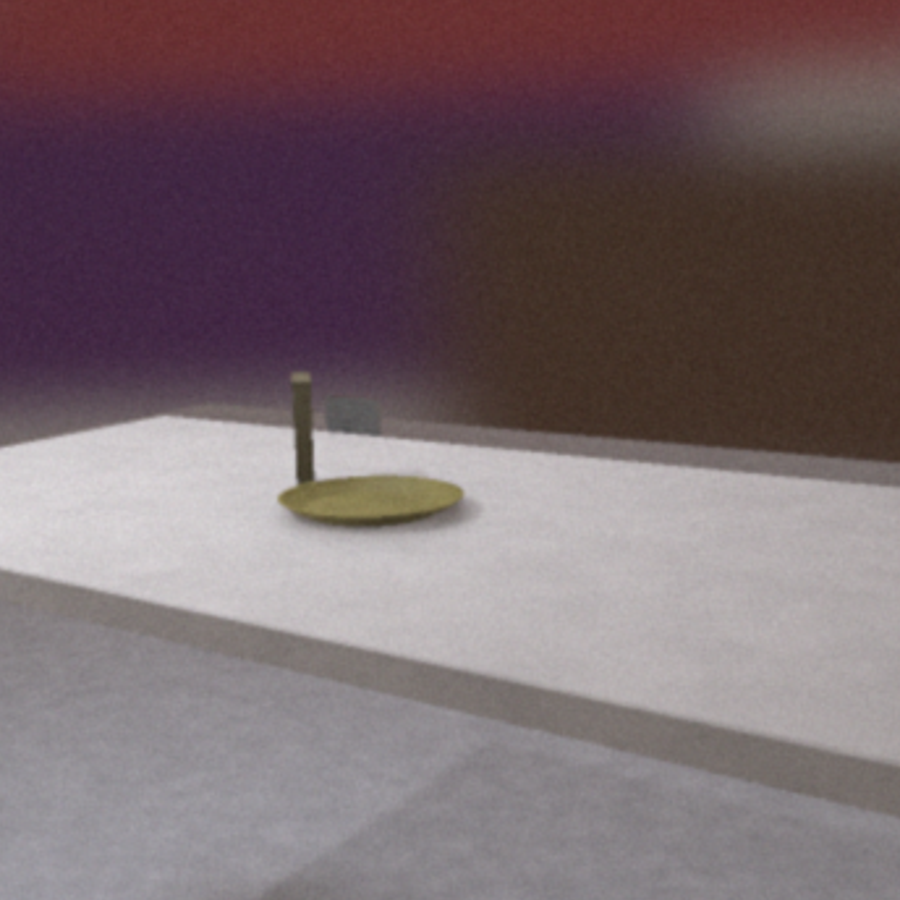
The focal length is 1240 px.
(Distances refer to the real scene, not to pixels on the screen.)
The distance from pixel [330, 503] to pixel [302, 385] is 123 mm.
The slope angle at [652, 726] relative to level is 89 deg.
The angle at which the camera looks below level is 11 deg.
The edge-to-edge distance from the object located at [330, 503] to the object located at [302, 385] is 9 mm.
